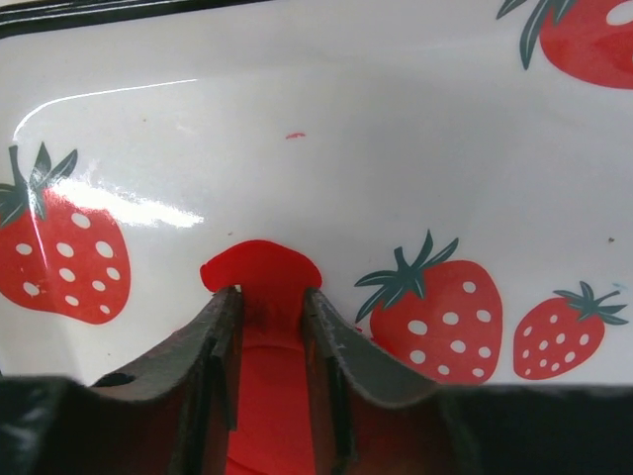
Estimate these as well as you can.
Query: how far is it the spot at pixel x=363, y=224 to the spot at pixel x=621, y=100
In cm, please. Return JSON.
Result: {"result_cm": 8.4}
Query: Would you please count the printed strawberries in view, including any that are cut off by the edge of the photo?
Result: There are four printed strawberries in view.
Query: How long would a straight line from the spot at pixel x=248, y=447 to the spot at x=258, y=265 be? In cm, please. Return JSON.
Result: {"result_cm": 7.8}
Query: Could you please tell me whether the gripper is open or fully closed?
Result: The gripper is partly open, with a gap between its two fingers.
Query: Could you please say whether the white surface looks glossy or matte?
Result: The white surface looks glossy, as it shows bright reflections of light.
